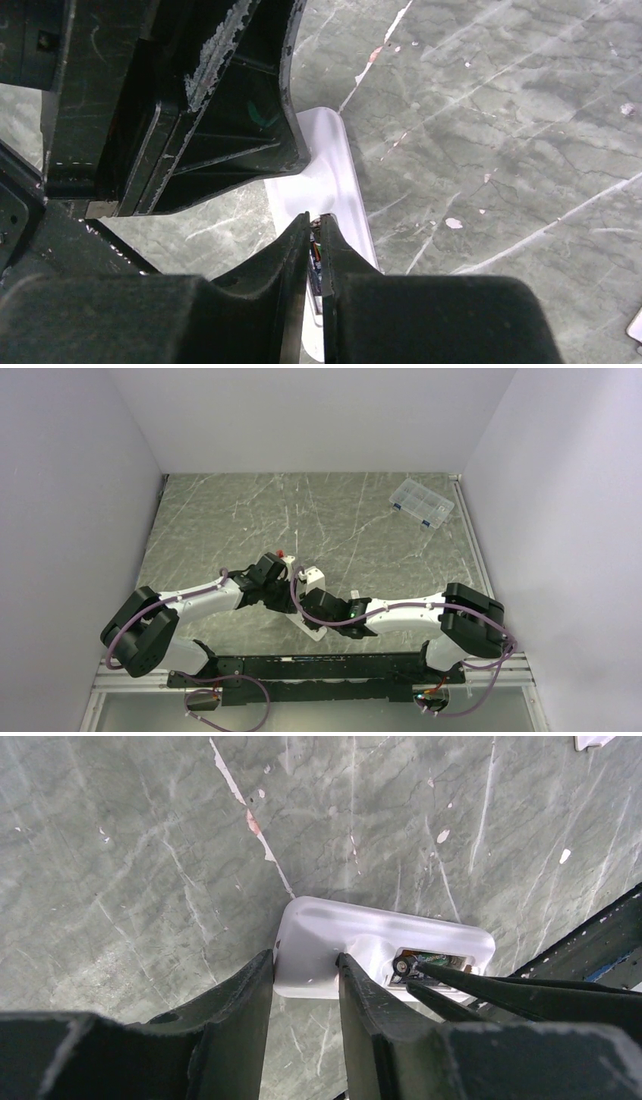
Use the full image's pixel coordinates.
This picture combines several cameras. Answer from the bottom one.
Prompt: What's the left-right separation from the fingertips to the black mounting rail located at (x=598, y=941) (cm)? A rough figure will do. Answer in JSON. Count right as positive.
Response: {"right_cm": 24}

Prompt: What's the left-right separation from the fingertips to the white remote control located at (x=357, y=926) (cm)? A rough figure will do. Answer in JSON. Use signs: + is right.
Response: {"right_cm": 2}

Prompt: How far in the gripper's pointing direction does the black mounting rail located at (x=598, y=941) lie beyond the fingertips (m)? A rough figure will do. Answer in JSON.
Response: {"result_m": 0.08}

